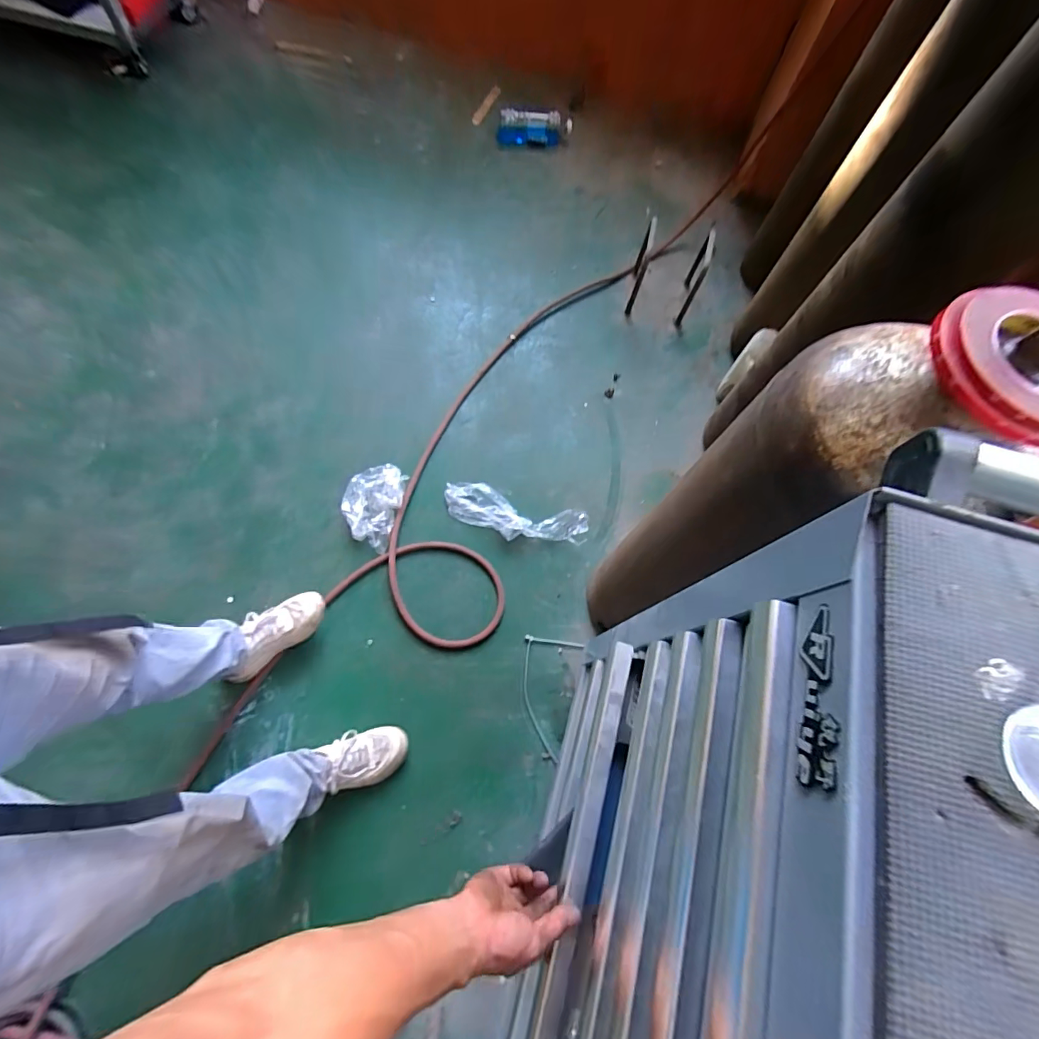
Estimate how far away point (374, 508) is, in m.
1.29
